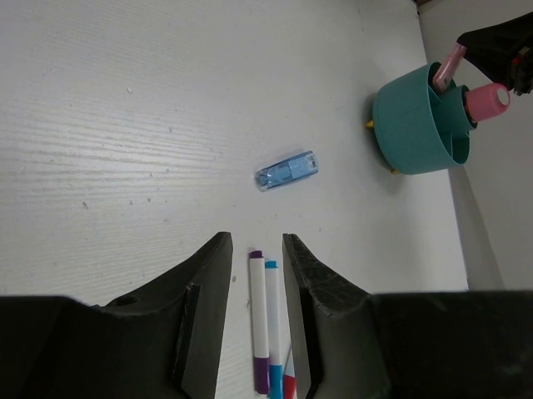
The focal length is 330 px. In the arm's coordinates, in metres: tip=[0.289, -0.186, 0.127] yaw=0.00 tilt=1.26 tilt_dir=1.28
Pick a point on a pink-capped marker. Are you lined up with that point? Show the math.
Pink-capped marker: pixel (487, 99)
Where the gripper would land, going straight down: (151, 258)
Error right in the image ≈ 0.344 m
Error up in the image ≈ 0.205 m
Image right, in the arm's axes = (cos(yaw), sin(yaw)) = (cos(0.00), sin(0.00)) = (1.000, 0.000)
Image up, in the arm's axes = (-sin(yaw), cos(yaw)) = (0.000, 1.000)
Move = error right × image right + error up × image up = 0.344 × (1.000, 0.000) + 0.205 × (0.000, 1.000) = (0.344, 0.205) m
New position = tip + move = (0.289, -0.186) + (0.344, 0.205) = (0.633, 0.019) m
Distance to move = √(0.344² + 0.205²) = 0.400 m
Lined up (within 0.02 m)? 0.400 ≥ 0.02, so no
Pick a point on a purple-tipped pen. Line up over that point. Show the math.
Purple-tipped pen: pixel (259, 316)
Where the gripper would land, going straight down: (151, 258)
Error right in the image ≈ 0.102 m
Error up in the image ≈ -0.045 m
Image right, in the arm's axes = (cos(yaw), sin(yaw)) = (cos(0.00), sin(0.00)) = (1.000, 0.000)
Image up, in the arm's axes = (-sin(yaw), cos(yaw)) = (0.000, 1.000)
Move = error right × image right + error up × image up = 0.102 × (1.000, 0.000) + (-0.045) × (0.000, 1.000) = (0.102, -0.045) m
New position = tip + move = (0.289, -0.186) + (0.102, -0.045) = (0.391, -0.231) m
Distance to move = √(0.102² + (-0.045)²) = 0.111 m
Lined up to begin with (within 0.02 m)? 0.111 ≥ 0.02, so no
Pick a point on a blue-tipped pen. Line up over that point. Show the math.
Blue-tipped pen: pixel (273, 329)
Where the gripper would land, going straight down: (151, 258)
Error right in the image ≈ 0.120 m
Error up in the image ≈ -0.058 m
Image right, in the arm's axes = (cos(yaw), sin(yaw)) = (cos(0.00), sin(0.00)) = (1.000, 0.000)
Image up, in the arm's axes = (-sin(yaw), cos(yaw)) = (0.000, 1.000)
Move = error right × image right + error up × image up = 0.120 × (1.000, 0.000) + (-0.058) × (0.000, 1.000) = (0.120, -0.058) m
New position = tip + move = (0.289, -0.186) + (0.120, -0.058) = (0.409, -0.244) m
Distance to move = √(0.120² + (-0.058)²) = 0.133 m
Lined up to begin with (within 0.02 m)? 0.133 ≥ 0.02, so no
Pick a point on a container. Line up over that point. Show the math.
Container: pixel (411, 125)
Where the gripper would land, going straight down: (151, 258)
Error right in the image ≈ 0.295 m
Error up in the image ≈ 0.182 m
Image right, in the arm's axes = (cos(yaw), sin(yaw)) = (cos(0.00), sin(0.00)) = (1.000, 0.000)
Image up, in the arm's axes = (-sin(yaw), cos(yaw)) = (0.000, 1.000)
Move = error right × image right + error up × image up = 0.295 × (1.000, 0.000) + 0.182 × (0.000, 1.000) = (0.295, 0.182) m
New position = tip + move = (0.289, -0.186) + (0.295, 0.182) = (0.584, -0.004) m
Distance to move = √(0.295² + 0.182²) = 0.347 m
Lined up to begin with (within 0.02 m)? 0.347 ≥ 0.02, so no
